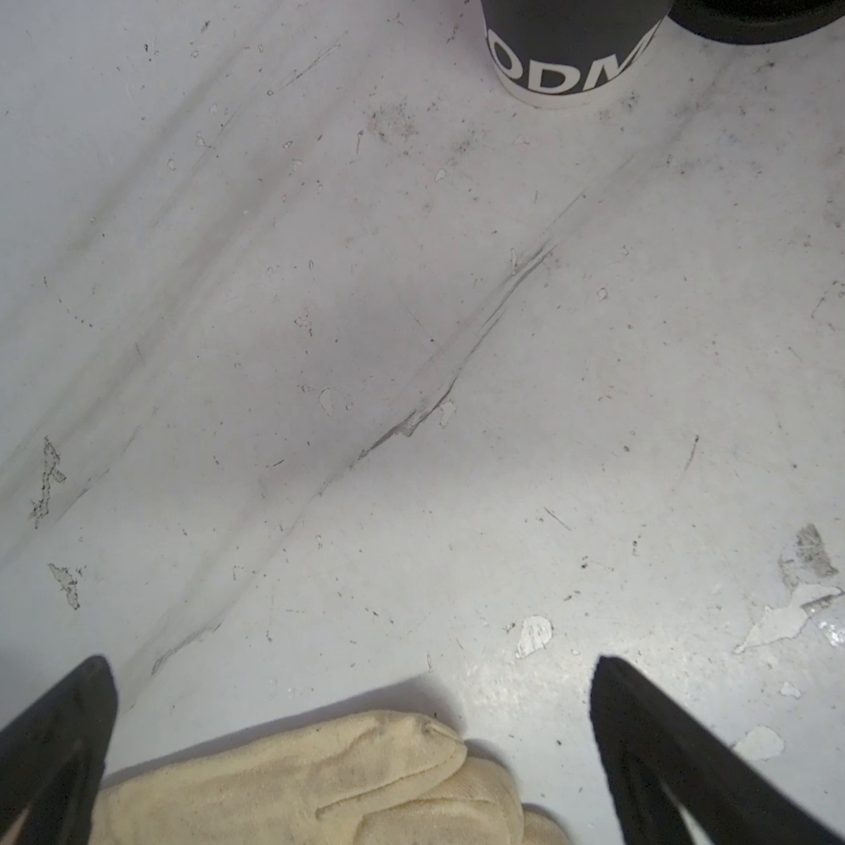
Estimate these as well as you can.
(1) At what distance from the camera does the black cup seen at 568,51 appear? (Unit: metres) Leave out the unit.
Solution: 0.161
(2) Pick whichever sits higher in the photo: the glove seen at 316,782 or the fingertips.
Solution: the fingertips
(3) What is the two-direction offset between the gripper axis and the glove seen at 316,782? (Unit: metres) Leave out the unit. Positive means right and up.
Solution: -0.017, -0.146
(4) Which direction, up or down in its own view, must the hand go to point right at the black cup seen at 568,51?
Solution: up
